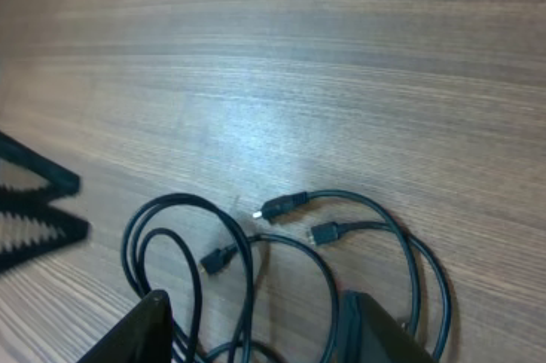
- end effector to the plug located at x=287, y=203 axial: 281 millimetres.
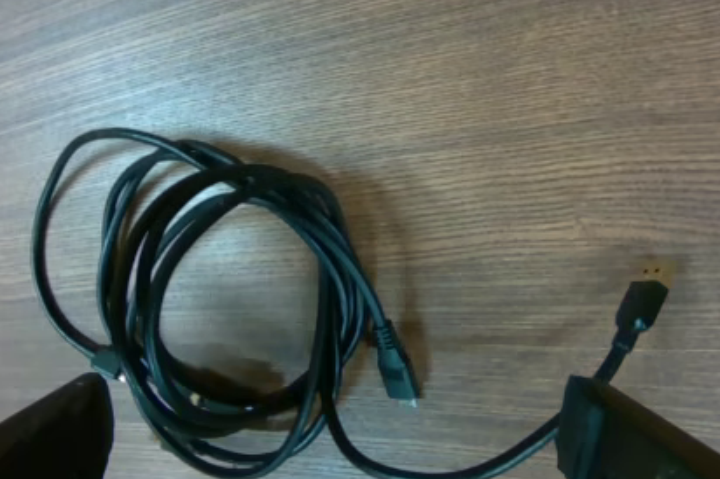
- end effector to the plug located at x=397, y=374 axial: 129 millimetres.
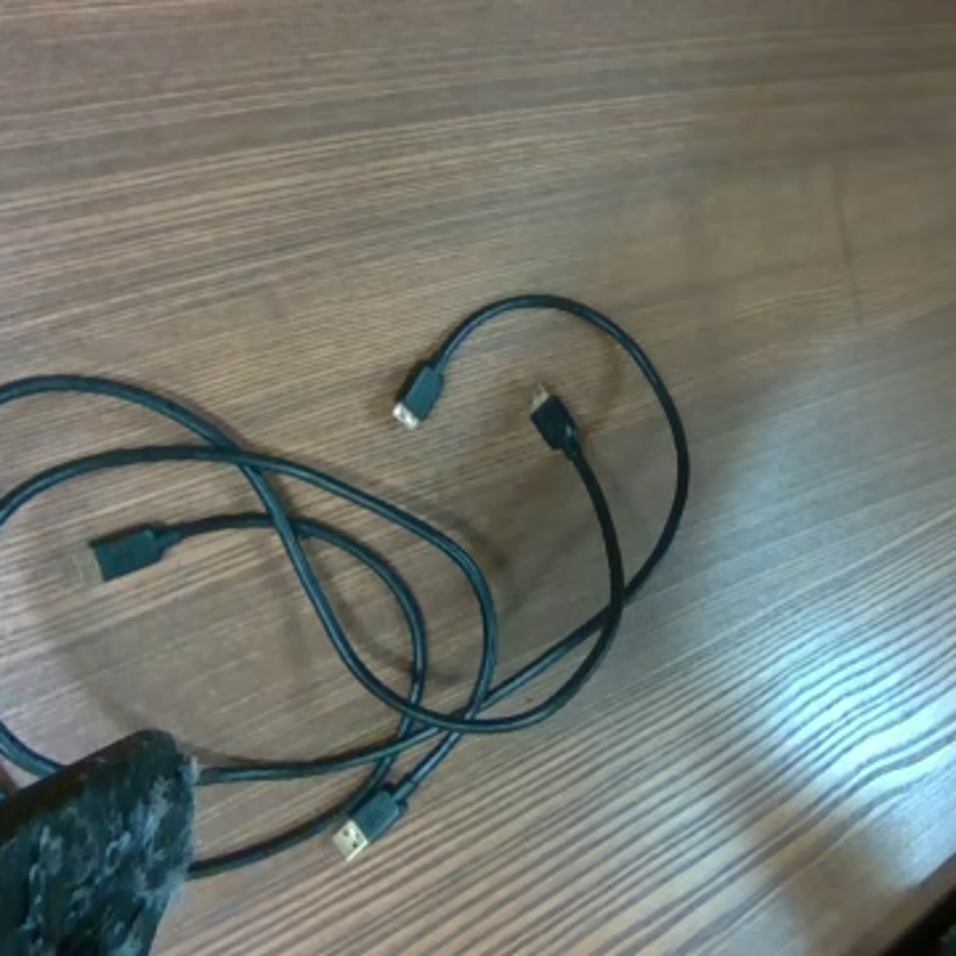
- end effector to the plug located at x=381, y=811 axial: 179 millimetres.
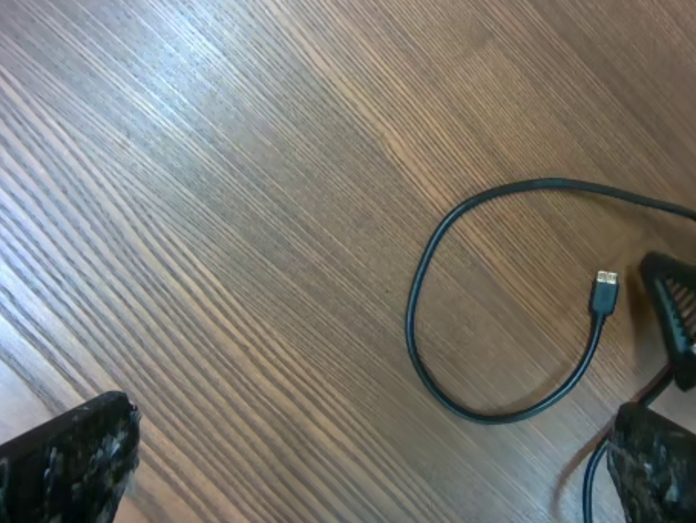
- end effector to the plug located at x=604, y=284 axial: 207 millimetres.
